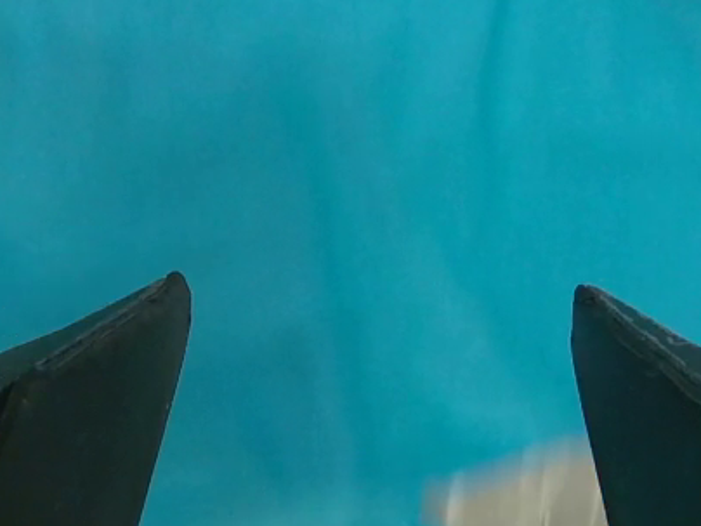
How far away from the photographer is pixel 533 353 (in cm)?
42.4

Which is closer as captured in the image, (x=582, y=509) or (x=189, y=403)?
(x=189, y=403)

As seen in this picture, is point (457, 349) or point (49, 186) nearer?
point (49, 186)

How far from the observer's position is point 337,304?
346 mm

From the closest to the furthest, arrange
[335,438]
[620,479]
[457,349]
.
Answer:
[620,479] → [335,438] → [457,349]

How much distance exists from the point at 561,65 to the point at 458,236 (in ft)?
0.485

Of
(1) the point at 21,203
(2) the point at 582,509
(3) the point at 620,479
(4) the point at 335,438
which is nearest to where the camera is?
(3) the point at 620,479

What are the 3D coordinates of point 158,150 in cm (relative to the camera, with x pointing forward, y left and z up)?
(29.7, 8.2, 4.9)

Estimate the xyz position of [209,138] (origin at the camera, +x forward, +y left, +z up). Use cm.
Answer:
(30.8, 6.3, 5.6)

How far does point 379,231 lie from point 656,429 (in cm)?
26.7

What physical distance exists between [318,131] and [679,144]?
327mm

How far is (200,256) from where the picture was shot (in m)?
0.308

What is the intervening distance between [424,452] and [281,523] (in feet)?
0.290

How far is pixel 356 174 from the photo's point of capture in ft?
1.149

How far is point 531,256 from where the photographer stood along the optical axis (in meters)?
0.422

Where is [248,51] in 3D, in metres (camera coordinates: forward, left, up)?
(0.318, 0.047, 0.100)

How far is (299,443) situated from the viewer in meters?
0.336

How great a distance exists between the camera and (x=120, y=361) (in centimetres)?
11.9

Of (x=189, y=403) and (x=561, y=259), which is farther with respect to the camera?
(x=561, y=259)

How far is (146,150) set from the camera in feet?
0.965

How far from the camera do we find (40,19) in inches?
10.72

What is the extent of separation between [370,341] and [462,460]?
0.320 ft

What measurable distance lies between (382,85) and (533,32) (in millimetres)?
130
